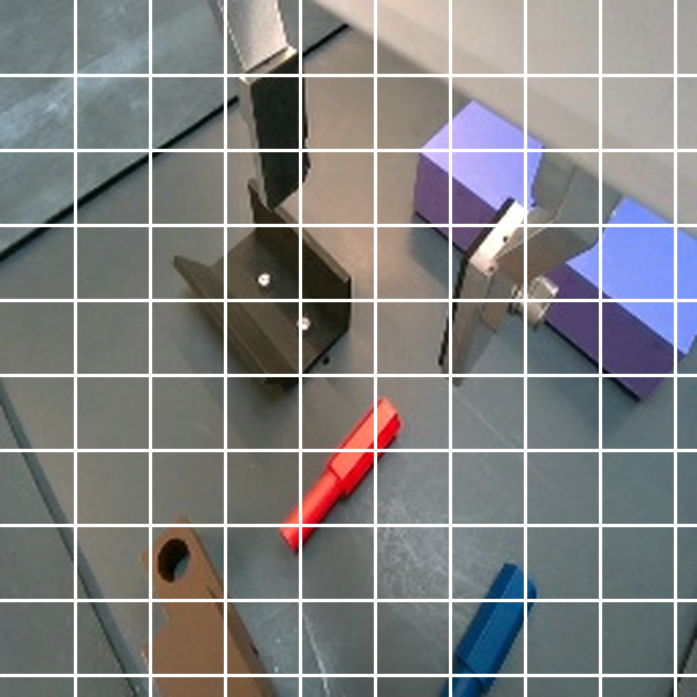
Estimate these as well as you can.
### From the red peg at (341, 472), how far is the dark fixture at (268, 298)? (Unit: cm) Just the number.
13.9

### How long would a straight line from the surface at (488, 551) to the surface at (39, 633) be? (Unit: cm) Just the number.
27.3

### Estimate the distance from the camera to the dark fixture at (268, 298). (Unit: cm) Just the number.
36.5

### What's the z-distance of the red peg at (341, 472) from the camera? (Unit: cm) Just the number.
28.5

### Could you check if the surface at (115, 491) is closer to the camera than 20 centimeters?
No.

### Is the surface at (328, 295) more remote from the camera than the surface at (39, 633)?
Yes.

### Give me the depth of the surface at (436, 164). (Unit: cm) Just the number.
36.6

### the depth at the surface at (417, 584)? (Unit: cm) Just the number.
27.5

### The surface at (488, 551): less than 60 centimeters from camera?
Yes.

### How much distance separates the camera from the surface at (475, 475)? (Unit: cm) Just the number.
30.5

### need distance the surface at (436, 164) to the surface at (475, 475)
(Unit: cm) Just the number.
19.8

